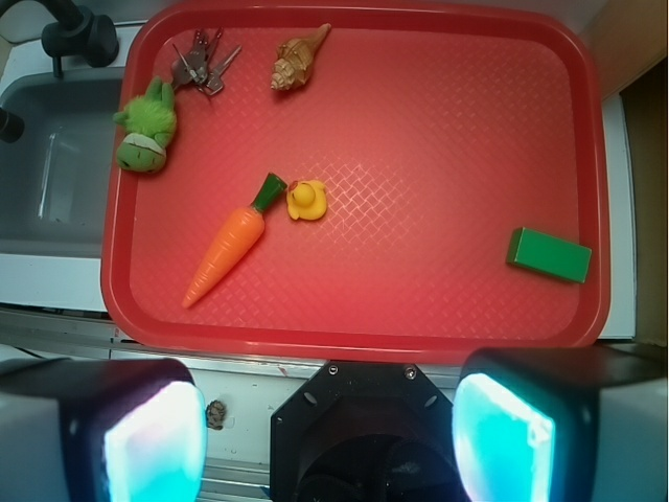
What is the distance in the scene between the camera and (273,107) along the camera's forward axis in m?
0.297

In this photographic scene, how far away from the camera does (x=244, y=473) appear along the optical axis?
0.281 m

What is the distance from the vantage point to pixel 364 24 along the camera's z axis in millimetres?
296

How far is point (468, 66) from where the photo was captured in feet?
0.965

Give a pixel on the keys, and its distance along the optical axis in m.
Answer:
(202,65), 0.295 m

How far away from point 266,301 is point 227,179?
109mm

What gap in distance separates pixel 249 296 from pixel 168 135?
0.148 m

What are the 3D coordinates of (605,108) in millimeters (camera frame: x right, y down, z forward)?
(268, -138, 294)

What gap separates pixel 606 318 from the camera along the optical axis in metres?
0.261

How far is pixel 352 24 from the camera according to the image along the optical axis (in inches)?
11.72

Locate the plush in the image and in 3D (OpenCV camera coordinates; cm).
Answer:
(146, 127), at (-13.6, -10.2, 26.7)

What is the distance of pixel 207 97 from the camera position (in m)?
0.299

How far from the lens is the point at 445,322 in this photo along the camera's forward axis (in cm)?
27.7

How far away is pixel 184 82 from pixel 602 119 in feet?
1.199

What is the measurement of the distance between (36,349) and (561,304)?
1.527ft

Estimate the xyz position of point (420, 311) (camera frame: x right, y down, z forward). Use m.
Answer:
(0.083, 0.045, 0.279)
